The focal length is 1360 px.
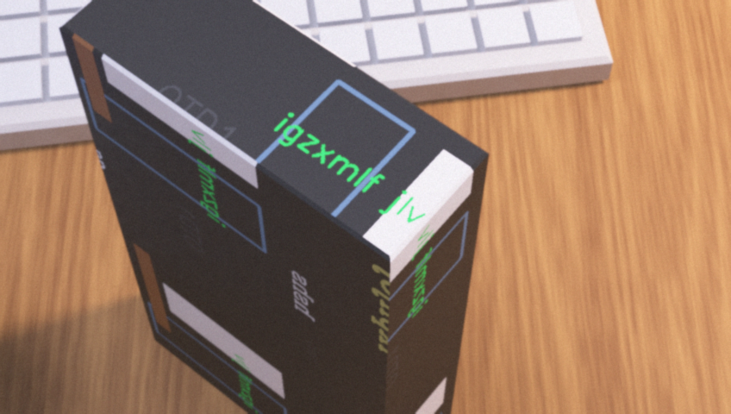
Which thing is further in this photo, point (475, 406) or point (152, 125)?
point (475, 406)

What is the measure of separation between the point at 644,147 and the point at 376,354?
0.651 feet

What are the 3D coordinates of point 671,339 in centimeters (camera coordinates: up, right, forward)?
(-4.3, 9.9, 44.0)

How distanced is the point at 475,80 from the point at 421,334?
17.5 cm

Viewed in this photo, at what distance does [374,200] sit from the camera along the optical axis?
0.276 metres

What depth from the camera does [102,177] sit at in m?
0.471

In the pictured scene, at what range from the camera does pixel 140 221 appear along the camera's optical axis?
0.359 metres

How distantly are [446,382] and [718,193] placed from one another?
0.145 m

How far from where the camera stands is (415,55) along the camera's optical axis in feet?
1.565

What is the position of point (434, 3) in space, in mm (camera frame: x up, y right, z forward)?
(73, 25, 489)

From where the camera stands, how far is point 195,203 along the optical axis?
1.053ft

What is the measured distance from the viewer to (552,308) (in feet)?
1.461

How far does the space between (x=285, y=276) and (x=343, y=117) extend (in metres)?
0.047

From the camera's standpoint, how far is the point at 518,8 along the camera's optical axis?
48.7 centimetres

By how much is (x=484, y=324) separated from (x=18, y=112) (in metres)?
0.175

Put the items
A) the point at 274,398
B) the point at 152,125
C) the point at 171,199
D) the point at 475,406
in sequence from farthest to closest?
the point at 475,406 → the point at 274,398 → the point at 171,199 → the point at 152,125

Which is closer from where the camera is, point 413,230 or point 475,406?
point 413,230

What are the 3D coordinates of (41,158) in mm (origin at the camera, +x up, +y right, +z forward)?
(17, -113, 475)

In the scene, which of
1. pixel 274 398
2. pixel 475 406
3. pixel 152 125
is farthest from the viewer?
pixel 475 406

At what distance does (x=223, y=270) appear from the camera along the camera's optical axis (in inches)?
13.47

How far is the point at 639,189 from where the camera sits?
46.9cm

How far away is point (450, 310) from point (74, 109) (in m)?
0.191
